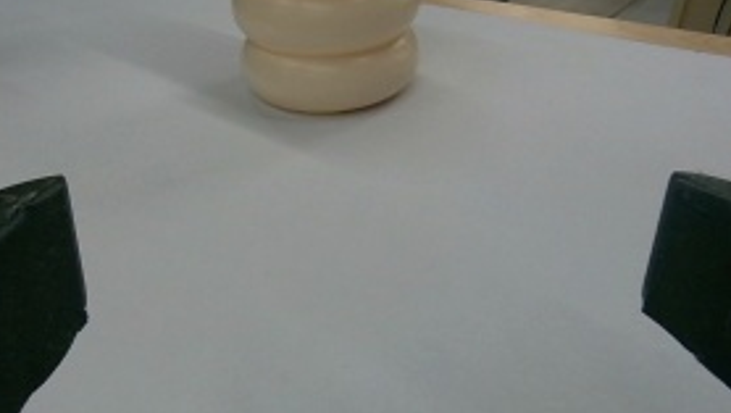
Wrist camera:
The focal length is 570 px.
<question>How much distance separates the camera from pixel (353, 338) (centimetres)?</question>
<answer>The depth is 18.3 cm.</answer>
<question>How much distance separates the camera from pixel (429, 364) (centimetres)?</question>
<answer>The depth is 17.5 cm.</answer>
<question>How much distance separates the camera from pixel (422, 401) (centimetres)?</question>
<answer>The depth is 16.4 cm.</answer>
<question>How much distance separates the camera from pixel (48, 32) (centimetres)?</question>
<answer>The depth is 44.3 cm.</answer>
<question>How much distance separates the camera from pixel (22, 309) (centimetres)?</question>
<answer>The depth is 7.1 cm.</answer>
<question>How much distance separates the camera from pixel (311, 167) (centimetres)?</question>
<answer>The depth is 26.7 cm.</answer>
